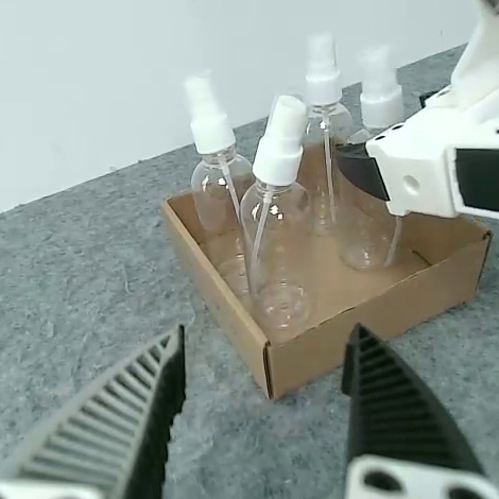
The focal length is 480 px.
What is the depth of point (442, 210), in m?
0.199
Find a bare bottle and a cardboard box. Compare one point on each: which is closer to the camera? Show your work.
Bare bottle: pixel (331, 122), depth ≈ 29.1 cm
Cardboard box: pixel (434, 275), depth ≈ 24.0 cm
Compare the depths: 24.0 < 29.1
Answer: cardboard box
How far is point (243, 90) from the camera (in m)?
0.472
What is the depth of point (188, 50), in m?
0.433
